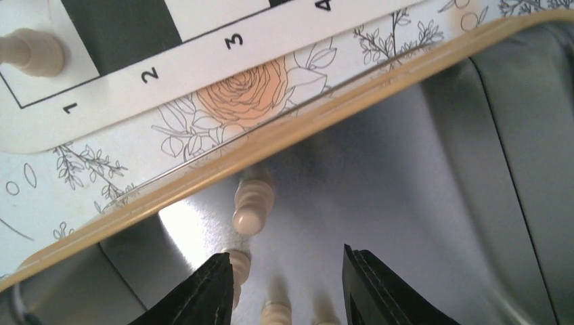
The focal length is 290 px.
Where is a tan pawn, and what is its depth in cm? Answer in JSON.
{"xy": [30, 49], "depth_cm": 10.4}
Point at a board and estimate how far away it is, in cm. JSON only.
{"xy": [152, 49], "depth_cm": 11.4}
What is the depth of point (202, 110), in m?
0.122
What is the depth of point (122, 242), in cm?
13.7
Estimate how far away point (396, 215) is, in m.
0.134
